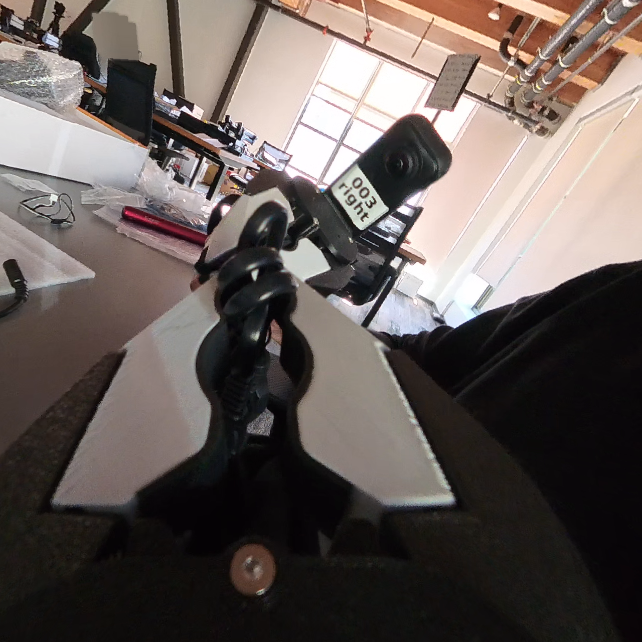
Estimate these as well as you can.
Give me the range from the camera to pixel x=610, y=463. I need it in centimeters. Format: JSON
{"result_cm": 26.6}
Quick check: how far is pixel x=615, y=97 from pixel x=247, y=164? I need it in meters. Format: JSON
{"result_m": 3.733}
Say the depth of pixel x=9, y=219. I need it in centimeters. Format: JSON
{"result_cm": 35.8}
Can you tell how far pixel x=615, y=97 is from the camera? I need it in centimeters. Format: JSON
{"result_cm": 433.0}
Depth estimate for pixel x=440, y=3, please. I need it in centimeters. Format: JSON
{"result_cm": 500.7}
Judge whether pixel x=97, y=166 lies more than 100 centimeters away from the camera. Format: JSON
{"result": false}
